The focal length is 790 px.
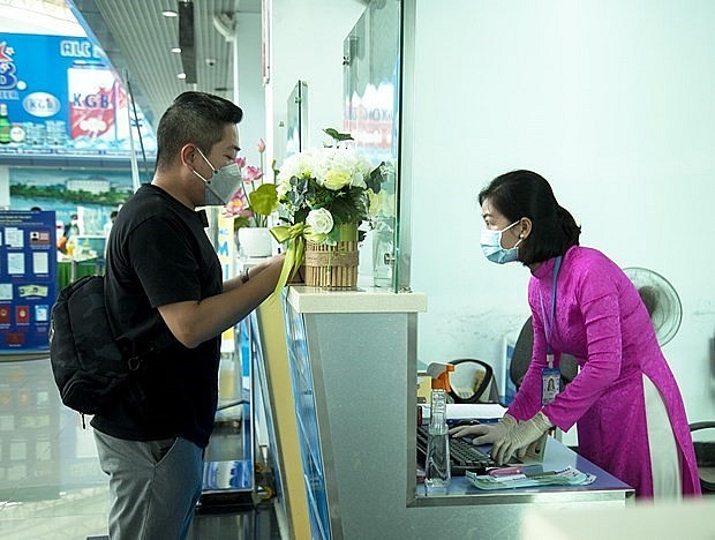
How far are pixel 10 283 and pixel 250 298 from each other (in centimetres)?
883

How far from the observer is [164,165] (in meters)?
2.19

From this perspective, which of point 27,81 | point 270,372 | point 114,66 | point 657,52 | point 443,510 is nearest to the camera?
point 443,510

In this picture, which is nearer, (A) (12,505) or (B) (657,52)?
(A) (12,505)

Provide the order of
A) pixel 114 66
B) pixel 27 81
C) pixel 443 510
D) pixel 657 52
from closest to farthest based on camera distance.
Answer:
pixel 443 510 < pixel 657 52 < pixel 114 66 < pixel 27 81

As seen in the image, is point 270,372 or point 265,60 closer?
point 270,372

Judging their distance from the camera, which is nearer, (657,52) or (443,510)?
(443,510)

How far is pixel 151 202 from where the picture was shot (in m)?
2.01

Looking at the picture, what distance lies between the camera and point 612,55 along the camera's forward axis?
5145mm

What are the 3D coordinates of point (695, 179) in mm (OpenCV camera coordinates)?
(2242, -600, 5223)

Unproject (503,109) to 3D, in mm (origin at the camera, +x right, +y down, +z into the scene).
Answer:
(958, -1057, 5180)

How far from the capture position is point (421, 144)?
203 inches

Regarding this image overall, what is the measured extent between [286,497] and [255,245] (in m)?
1.56

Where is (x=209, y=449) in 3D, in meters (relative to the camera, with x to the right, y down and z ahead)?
(-1.04, 1.26, 5.52)

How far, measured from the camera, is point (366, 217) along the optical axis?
2102mm

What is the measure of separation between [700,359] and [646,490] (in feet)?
10.4

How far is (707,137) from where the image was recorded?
17.0 feet

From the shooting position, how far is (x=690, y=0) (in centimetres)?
511

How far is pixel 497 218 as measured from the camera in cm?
245

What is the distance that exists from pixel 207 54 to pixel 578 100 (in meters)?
6.13

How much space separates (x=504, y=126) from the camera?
520 cm

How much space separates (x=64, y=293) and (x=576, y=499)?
148 centimetres

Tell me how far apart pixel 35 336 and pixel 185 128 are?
8614 mm
